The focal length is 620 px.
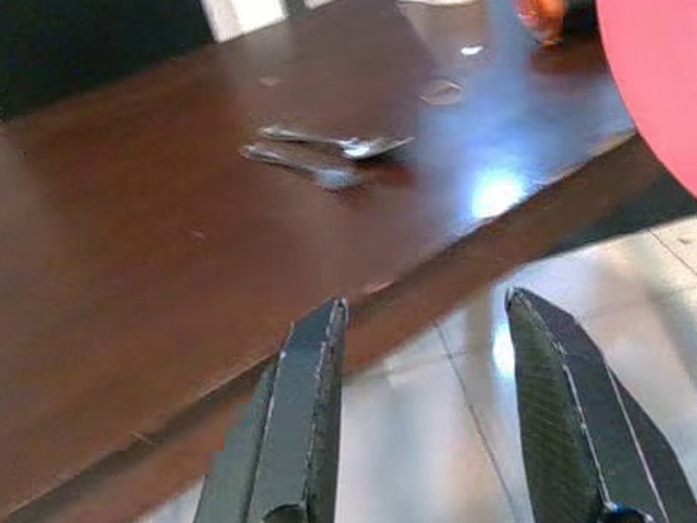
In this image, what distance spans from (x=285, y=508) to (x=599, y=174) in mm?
431

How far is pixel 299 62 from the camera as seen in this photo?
820mm

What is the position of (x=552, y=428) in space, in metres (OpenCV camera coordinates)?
(0.028, 0.023, 0.085)

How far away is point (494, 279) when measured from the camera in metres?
0.420

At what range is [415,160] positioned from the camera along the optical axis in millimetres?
495

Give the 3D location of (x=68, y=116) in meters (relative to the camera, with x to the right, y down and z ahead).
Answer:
(-0.393, -0.205, 0.870)

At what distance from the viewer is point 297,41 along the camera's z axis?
2.955 feet

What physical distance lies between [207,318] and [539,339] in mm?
322

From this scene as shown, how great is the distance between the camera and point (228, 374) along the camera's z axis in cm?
35.0

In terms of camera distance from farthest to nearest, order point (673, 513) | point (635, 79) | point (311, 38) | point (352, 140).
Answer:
point (311, 38)
point (352, 140)
point (635, 79)
point (673, 513)

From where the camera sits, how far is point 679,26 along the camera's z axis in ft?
0.741

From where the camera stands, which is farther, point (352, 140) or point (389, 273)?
point (352, 140)

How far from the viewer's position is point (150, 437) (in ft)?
1.090

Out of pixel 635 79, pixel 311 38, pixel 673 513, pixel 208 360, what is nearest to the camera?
pixel 673 513

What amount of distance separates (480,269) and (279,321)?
0.138m

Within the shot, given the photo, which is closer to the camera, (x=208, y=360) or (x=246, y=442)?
(x=246, y=442)

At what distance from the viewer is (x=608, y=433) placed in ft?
0.247

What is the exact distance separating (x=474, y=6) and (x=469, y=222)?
548 mm

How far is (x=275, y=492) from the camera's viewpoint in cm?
7.0

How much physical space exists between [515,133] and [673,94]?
269 mm

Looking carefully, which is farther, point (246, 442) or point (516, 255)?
point (516, 255)

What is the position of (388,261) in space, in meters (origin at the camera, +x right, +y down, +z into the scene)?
(0.026, 0.000, 0.399)

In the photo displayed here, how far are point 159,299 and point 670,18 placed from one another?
34.4 centimetres
